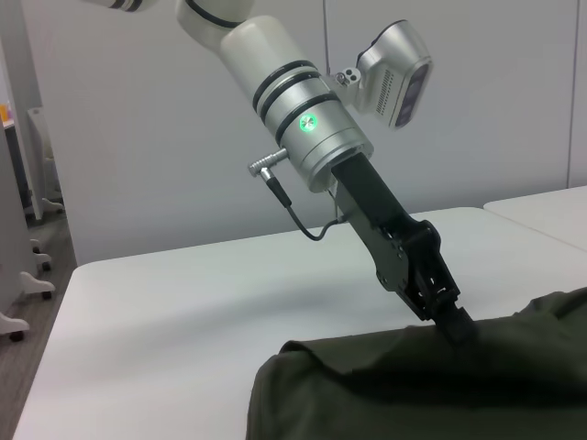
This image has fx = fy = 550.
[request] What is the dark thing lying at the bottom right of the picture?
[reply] A piece of dark green cloth
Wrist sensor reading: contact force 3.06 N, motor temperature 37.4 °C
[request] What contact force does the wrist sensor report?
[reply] 3.06 N
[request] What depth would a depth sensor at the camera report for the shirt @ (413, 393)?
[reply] 0.404 meters
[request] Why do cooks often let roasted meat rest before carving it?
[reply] Resting helps the meat hold on to its juices when it is cut.
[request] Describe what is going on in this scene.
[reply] A white robot arm with black bands reaches down toward a white table, with its black gripper touching a piece of dark green cloth. A camera-like device is mounted on the side of the arm. Plain, pale grey panels stand behind the table.
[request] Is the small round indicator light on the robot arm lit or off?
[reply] The indicator light is lit, glowing green.
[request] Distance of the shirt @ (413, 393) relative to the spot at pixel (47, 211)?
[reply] 4.077 meters
